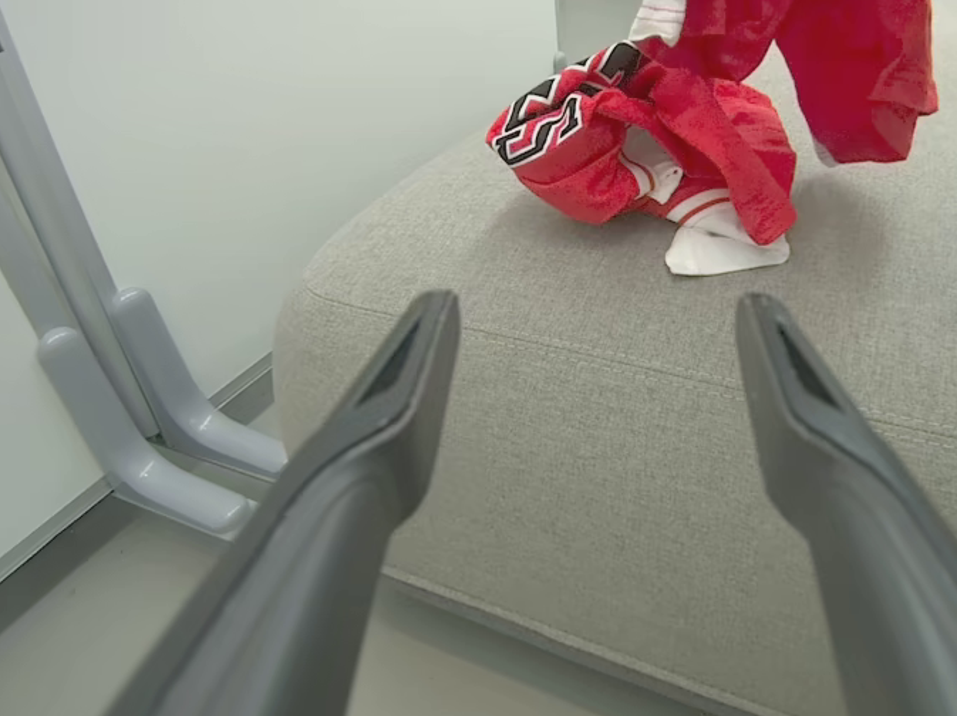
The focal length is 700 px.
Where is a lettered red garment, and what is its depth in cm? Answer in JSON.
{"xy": [559, 138], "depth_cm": 38.9}
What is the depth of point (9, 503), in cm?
58.0
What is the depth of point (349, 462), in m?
0.074
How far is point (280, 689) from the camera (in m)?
0.055
